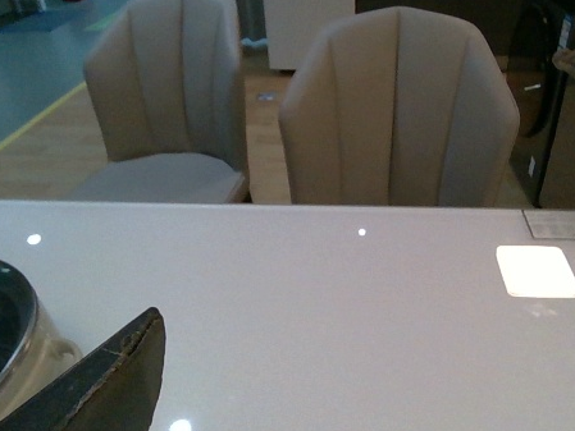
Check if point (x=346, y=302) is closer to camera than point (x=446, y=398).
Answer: No
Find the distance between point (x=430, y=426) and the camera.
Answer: The range from the camera to point (x=430, y=426) is 47 cm.
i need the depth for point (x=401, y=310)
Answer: The range from the camera to point (x=401, y=310) is 61 cm.
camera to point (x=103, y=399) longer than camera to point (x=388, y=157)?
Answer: No
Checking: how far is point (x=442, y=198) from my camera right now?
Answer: From the look of it, point (x=442, y=198) is 107 cm from the camera.
